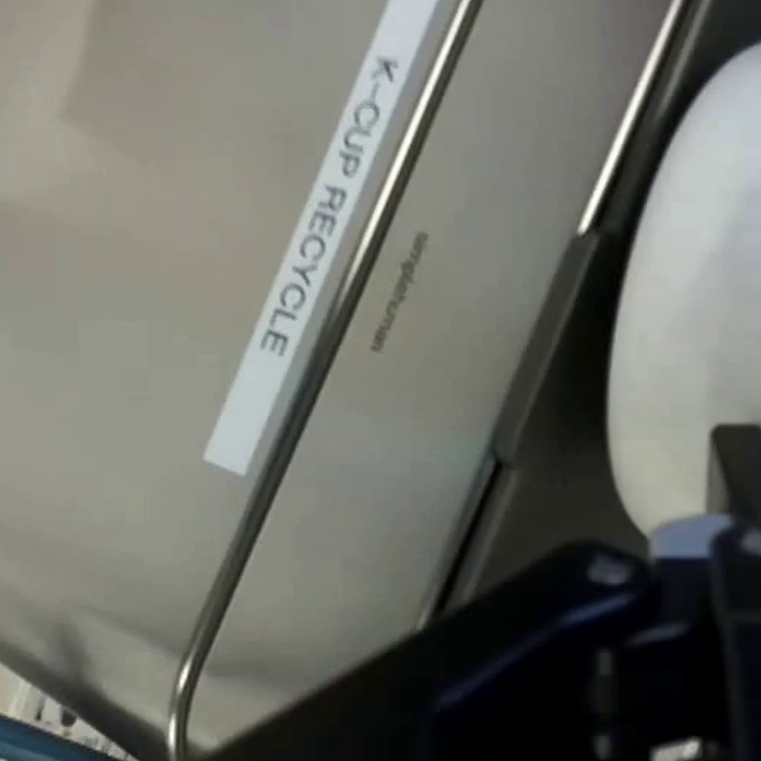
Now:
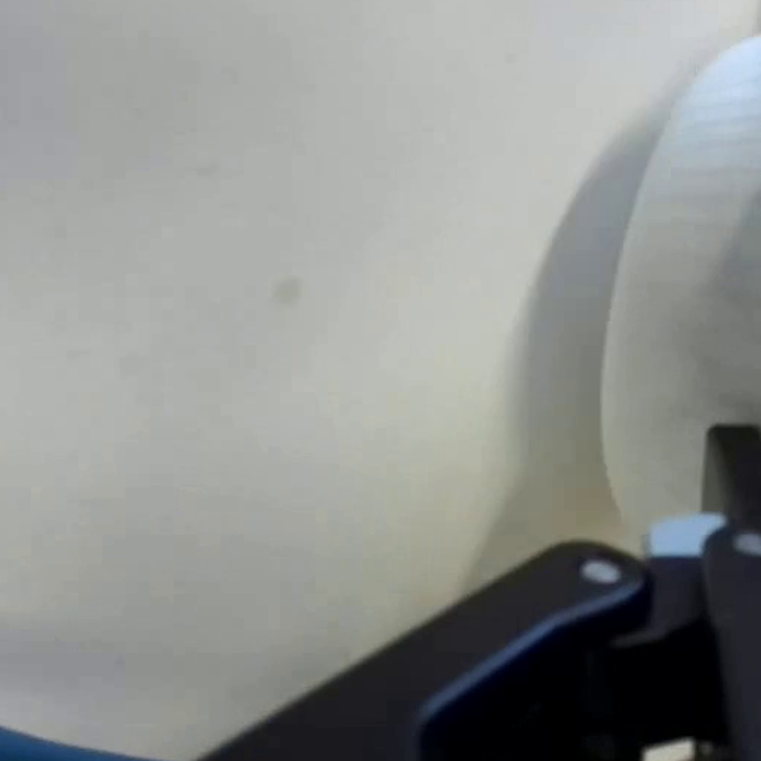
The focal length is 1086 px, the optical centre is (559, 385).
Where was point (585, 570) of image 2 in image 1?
on the gripper
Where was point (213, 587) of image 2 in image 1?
out of view
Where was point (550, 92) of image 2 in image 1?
out of view
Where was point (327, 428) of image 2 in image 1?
out of view
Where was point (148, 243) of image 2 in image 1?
out of view
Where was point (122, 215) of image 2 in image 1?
out of view
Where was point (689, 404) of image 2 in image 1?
moved
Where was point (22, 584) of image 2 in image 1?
out of view
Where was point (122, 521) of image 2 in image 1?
out of view
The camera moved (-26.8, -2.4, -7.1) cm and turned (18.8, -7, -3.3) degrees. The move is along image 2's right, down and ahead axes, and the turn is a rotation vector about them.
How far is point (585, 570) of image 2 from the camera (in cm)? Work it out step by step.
In image 1: it moves with the camera, so can't triangulate
Estimated depth ≈ 11.9 cm
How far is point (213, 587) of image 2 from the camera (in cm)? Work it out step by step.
In image 1: out of view, so can't triangulate
Estimated depth ≈ 17.4 cm
